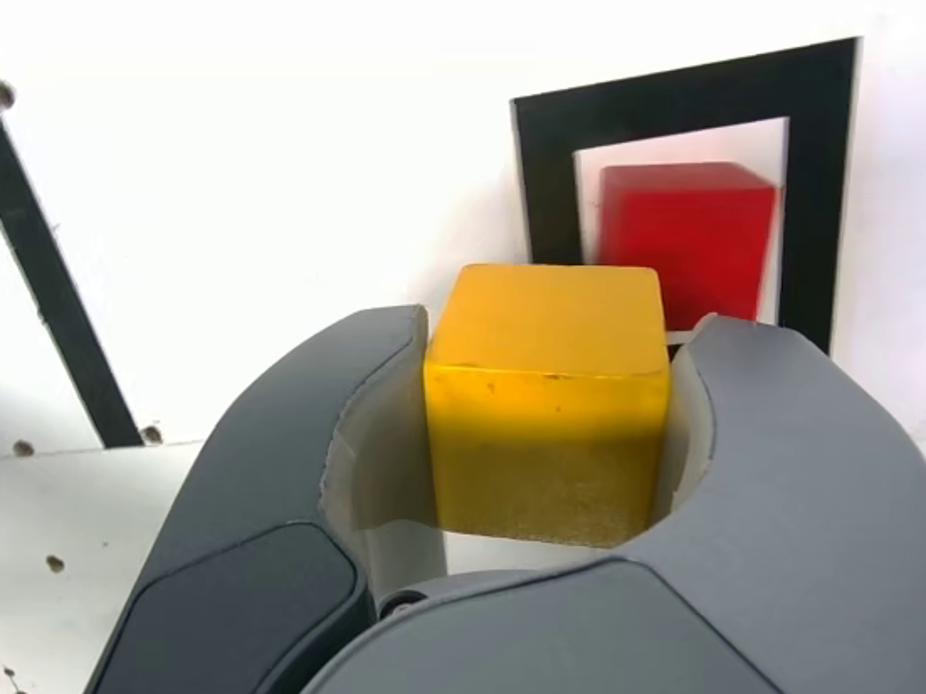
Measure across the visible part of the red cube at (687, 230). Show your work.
Physical size ~ 4.8 cm
Edges: (687, 165), (687, 328)
Size in the image = 328 - 165 = 163 px
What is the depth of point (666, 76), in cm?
19.2
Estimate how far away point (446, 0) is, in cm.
19.1
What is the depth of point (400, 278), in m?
0.23
